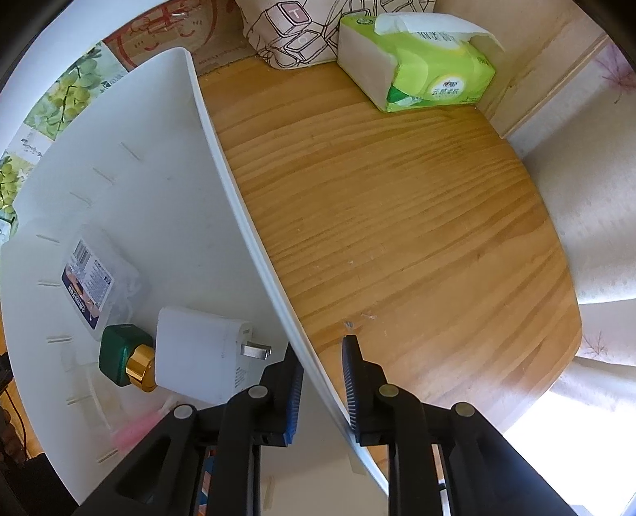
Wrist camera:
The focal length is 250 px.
| the spot at (x=345, y=257) distance from lens | 8.7 inches. |
| the spot at (x=345, y=257) ↔ the spot at (x=315, y=78) distance | 9.6 inches. |
| camera-to-spot at (x=521, y=263) distance | 9.0 inches. |
| the spot at (x=401, y=366) observed depth | 8.0 inches. |
| the spot at (x=164, y=360) or the spot at (x=360, y=225) in front | The spot at (x=164, y=360). |
| the spot at (x=164, y=360) to the spot at (x=427, y=180) dist | 11.8 inches. |
| distance camera to the spot at (x=315, y=78) | 10.5 inches. |
